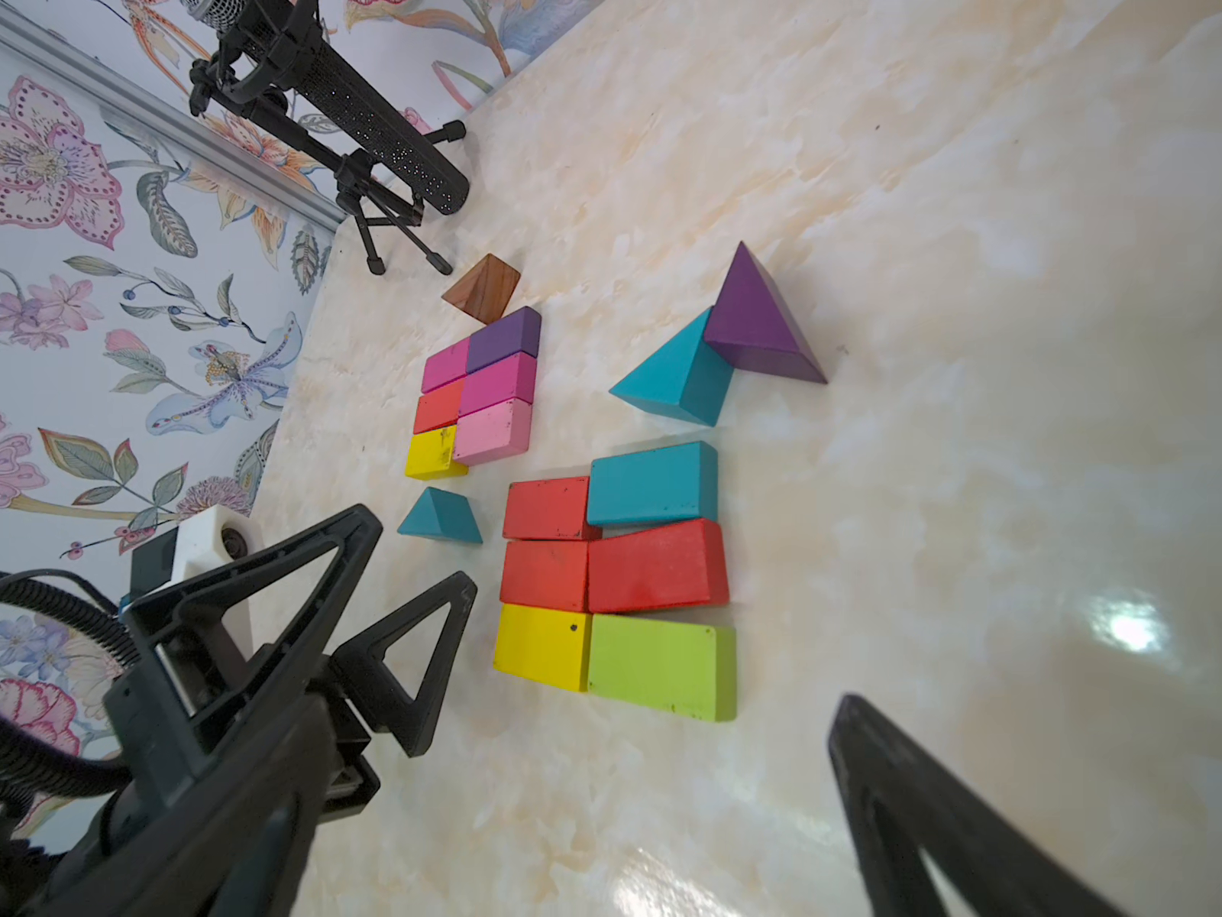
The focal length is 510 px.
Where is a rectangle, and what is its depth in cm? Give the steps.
Location: (664, 666)
Edge pixels: (589, 659), (735, 675)
Span in the image = √((735 - 589)² + (675 - 659)²) = 147 px
True span ≈ 6.0 cm
Depth = focal length × true span / span in the image = 510 × 6.0 / 147 = 20.8 cm
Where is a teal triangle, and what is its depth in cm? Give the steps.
Location: (680, 380)
Edge pixels: (658, 348), (717, 419)
Span in the image = √((717 - 658)² + (419 - 348)²) = 92 px
True span ≈ 3.8 cm
Depth = focal length × true span / span in the image = 510 × 3.8 / 92 = 21.1 cm
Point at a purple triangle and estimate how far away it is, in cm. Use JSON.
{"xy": [756, 335], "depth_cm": 19.1}
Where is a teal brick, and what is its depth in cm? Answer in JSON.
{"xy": [659, 485], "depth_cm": 21.7}
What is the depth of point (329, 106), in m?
0.372
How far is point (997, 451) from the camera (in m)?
0.159
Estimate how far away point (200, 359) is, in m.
0.665
